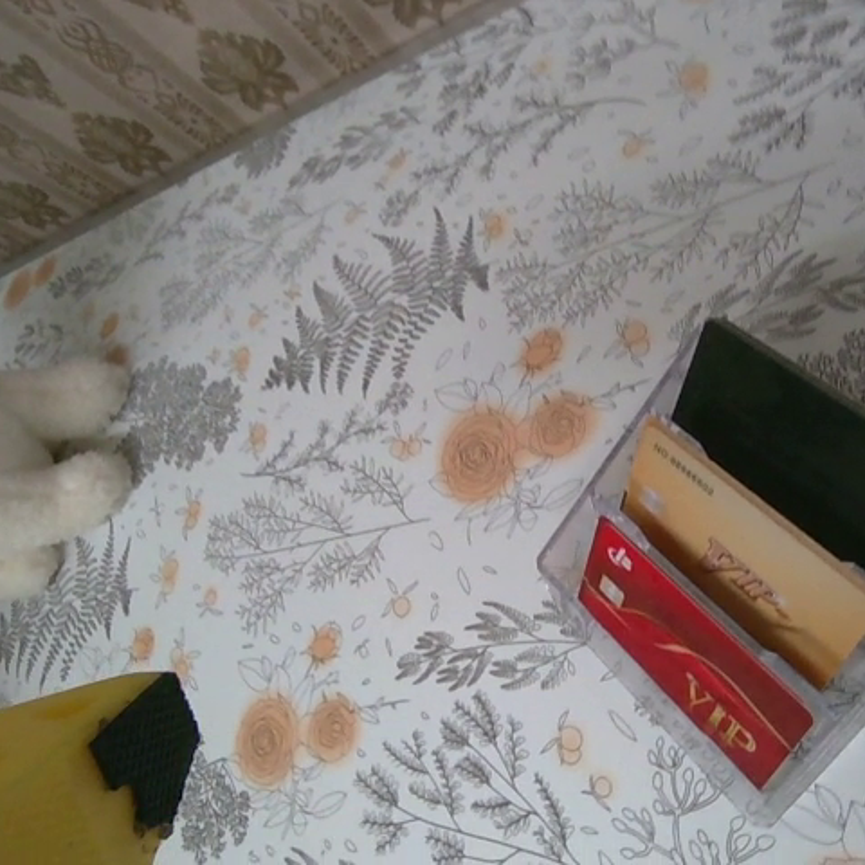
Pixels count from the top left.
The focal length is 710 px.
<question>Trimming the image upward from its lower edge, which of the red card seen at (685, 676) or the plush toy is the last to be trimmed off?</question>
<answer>the plush toy</answer>
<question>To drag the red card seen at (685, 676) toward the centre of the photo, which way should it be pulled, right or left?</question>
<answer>left</answer>
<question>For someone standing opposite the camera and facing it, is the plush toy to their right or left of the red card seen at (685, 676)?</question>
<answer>right</answer>
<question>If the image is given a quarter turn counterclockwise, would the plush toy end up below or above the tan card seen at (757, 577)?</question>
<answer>below</answer>
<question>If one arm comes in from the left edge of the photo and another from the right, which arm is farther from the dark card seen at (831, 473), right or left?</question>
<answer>left</answer>
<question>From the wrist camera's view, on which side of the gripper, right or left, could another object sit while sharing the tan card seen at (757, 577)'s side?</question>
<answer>right</answer>
